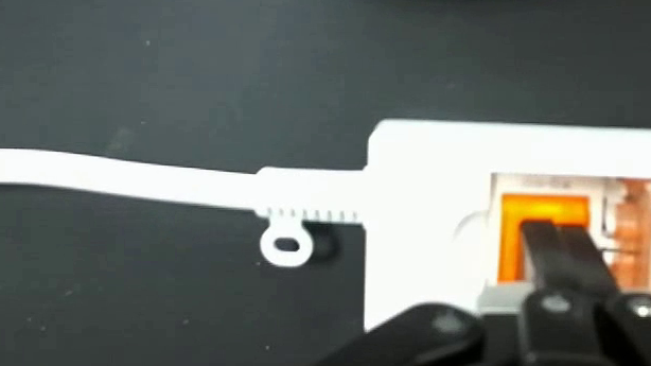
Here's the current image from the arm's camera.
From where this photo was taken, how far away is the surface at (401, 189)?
17.7 centimeters

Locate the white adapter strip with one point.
(424, 162)

